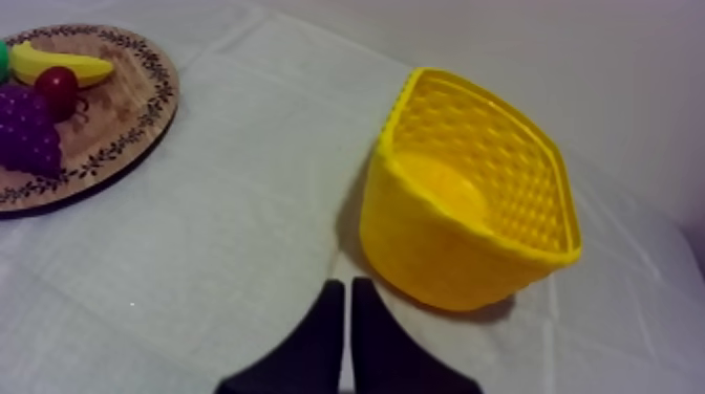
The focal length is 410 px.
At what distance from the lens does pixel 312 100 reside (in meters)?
0.456

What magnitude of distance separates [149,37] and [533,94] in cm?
56.9

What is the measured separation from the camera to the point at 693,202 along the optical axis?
63.1 cm

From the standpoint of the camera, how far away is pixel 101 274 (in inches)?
9.22

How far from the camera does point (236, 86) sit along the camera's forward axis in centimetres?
42.5

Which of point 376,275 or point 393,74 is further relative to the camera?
point 393,74

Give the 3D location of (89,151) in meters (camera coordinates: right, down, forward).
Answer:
(-0.230, -0.040, 0.285)

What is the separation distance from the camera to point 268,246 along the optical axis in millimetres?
305

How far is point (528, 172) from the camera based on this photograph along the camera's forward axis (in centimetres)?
40.4

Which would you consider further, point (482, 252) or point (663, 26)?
point (663, 26)

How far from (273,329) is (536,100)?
543 millimetres

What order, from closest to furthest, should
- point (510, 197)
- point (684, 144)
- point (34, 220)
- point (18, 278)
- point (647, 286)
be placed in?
point (18, 278), point (34, 220), point (510, 197), point (647, 286), point (684, 144)

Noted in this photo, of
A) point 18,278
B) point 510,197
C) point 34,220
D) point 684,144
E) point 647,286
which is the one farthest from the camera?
point 684,144

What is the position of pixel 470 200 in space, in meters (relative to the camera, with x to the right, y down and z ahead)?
(0.116, 0.002, 0.433)

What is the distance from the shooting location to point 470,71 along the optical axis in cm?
60.1

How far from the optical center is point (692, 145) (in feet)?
1.876

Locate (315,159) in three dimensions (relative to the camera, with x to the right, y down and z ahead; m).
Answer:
(-0.047, -0.037, 0.391)

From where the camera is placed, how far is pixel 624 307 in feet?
1.372

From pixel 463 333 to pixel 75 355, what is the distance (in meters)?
0.287

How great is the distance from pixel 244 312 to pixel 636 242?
57.8cm

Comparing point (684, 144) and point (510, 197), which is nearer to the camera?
point (510, 197)

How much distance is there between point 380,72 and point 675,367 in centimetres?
57.5

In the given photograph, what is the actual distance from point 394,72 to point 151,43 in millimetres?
337
